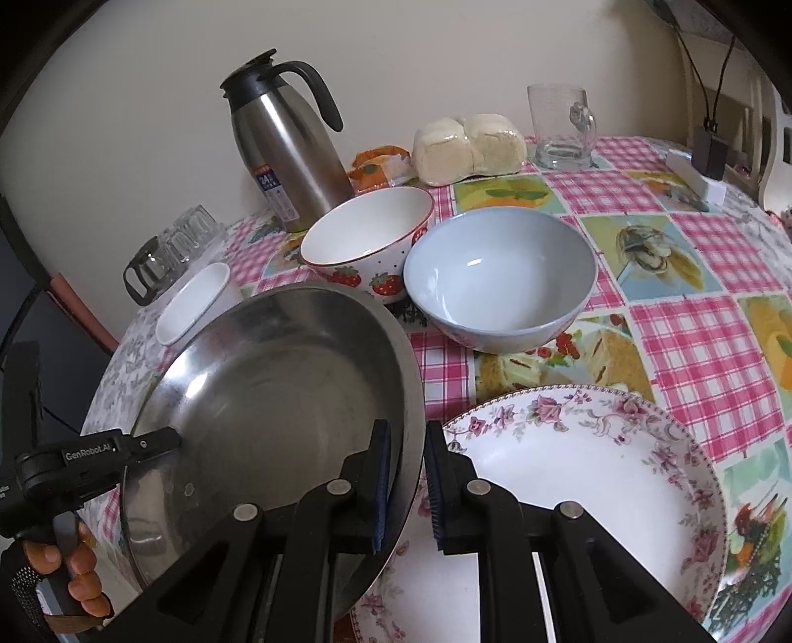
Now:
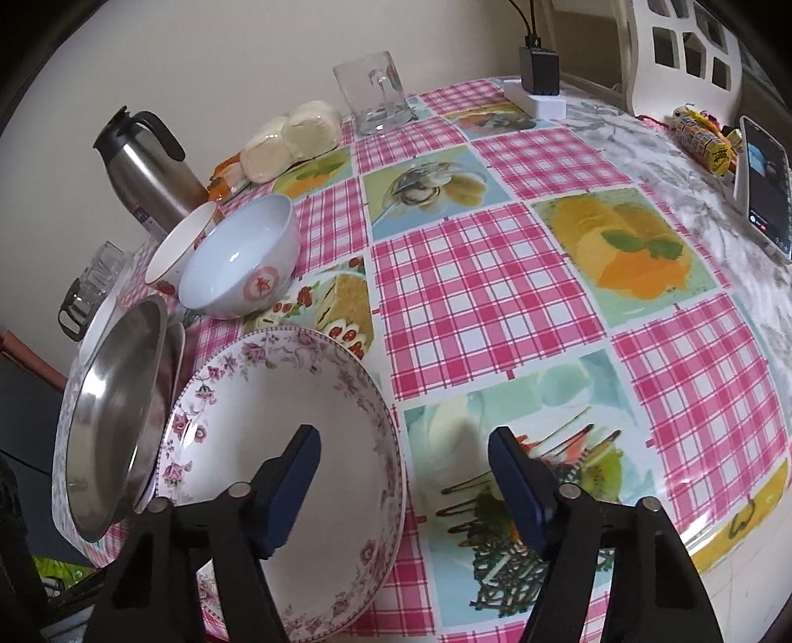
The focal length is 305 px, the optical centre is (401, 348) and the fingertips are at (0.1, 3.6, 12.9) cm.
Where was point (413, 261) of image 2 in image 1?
[672, 335]
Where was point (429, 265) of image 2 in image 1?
[685, 343]
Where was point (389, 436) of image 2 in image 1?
[715, 509]
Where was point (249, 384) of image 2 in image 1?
[523, 446]
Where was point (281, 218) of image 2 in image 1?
[544, 244]
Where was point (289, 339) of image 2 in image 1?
[606, 403]
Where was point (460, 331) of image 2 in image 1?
[718, 413]
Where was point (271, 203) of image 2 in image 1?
[529, 218]
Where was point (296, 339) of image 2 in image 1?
[616, 405]
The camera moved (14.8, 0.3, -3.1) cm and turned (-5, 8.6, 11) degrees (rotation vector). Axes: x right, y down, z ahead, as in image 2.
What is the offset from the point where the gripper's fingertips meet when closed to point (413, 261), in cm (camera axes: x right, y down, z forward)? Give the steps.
Same point in image 1: (672, 335)
Lens distortion: too large to triangulate
Estimated depth ≈ 20.1 cm
Right of the camera ≈ 0.8 cm
Down from the camera ≈ -6.0 cm
Offset = (right, down, depth) - fingertips = (0.8, -6.0, 20.1) - (0.1, 3.6, 12.9) = (0.7, -9.6, 7.2) cm
Between the fingers? no
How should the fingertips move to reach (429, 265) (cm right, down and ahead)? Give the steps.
Same point in image 1: (685, 343)
Lens distortion: too large to triangulate
Estimated depth ≈ 19.6 cm
Right of the camera ≈ 1.8 cm
Down from the camera ≈ -5.5 cm
Offset = (right, down, depth) - fingertips = (1.8, -5.5, 19.6) - (0.1, 3.6, 12.9) = (1.7, -9.1, 6.7) cm
Between the fingers? no
